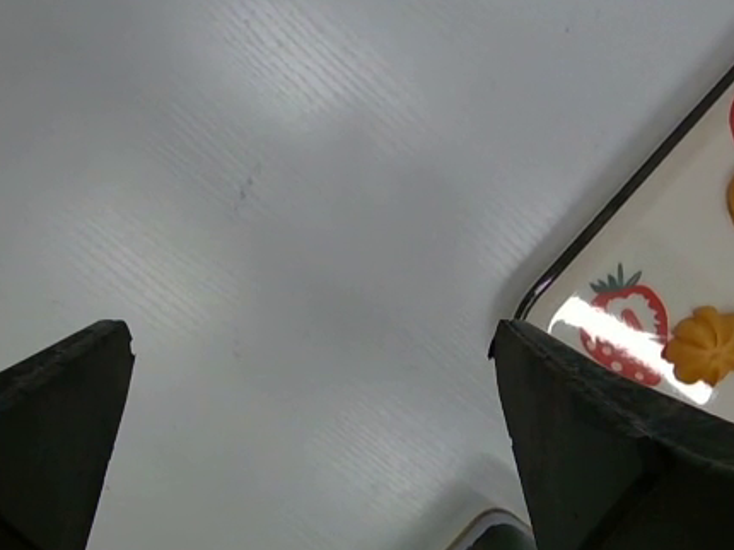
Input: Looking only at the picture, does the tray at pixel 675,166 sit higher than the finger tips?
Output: yes
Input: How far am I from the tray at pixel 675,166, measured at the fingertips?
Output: approximately 26.5 centimeters
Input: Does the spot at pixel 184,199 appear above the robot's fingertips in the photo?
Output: yes
